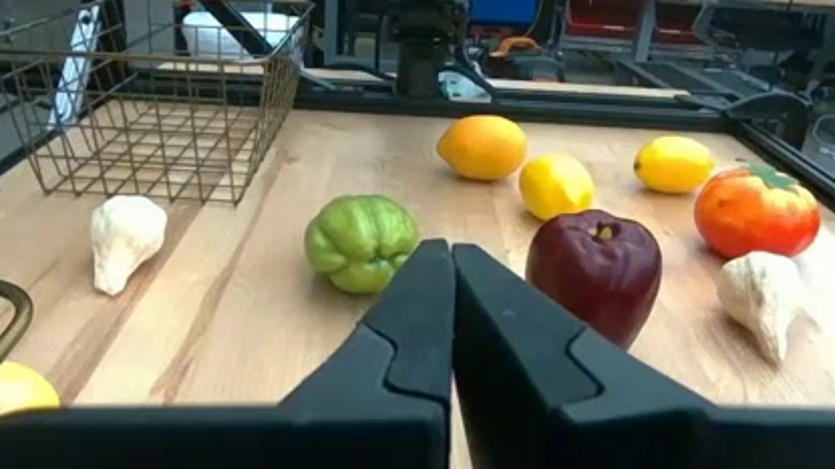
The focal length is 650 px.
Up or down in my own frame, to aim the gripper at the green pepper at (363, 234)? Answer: down
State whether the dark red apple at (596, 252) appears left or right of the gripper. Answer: right
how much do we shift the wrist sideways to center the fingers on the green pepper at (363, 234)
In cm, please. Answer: left 3.0 centimeters
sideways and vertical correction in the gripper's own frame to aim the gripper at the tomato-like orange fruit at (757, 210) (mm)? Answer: right 242 millimeters, down 138 millimeters
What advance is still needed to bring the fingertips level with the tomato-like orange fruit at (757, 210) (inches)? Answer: 12.4 inches
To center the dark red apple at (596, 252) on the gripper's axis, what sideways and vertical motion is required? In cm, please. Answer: right 9.2 centimeters, down 10.6 centimeters
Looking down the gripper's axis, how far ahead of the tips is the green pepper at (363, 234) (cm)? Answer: 25.1 centimeters
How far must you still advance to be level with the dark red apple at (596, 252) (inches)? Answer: 7.8 inches
